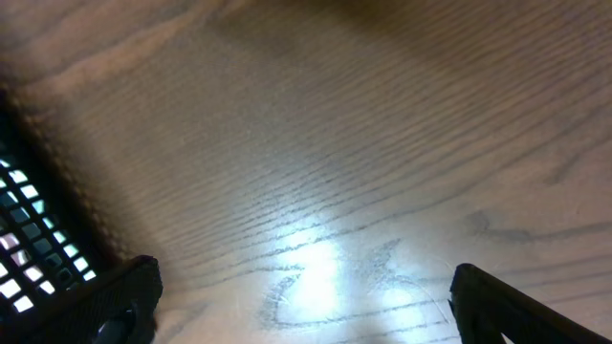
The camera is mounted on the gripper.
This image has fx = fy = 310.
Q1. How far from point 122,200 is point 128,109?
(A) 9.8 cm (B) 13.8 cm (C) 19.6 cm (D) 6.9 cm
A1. (D) 6.9 cm

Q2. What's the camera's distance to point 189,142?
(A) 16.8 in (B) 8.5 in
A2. (B) 8.5 in

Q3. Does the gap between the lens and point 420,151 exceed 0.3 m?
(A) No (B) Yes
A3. (A) No

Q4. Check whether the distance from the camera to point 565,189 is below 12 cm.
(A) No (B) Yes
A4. (A) No

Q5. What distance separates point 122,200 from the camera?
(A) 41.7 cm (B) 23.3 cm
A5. (B) 23.3 cm

